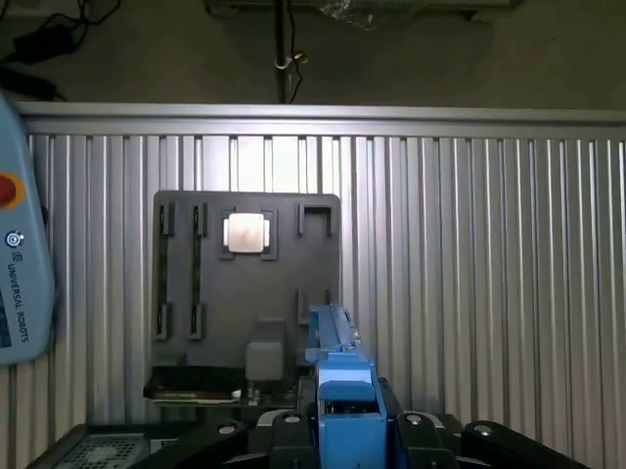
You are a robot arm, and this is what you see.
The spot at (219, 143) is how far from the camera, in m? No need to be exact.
0.44 meters.
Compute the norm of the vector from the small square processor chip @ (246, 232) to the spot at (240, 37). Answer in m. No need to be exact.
1.10 meters.
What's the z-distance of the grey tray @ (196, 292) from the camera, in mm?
415 millimeters.
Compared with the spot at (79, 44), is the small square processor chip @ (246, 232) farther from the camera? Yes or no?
No.
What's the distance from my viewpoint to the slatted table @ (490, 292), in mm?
456 millimeters.
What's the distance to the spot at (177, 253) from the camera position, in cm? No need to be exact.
42 centimeters.
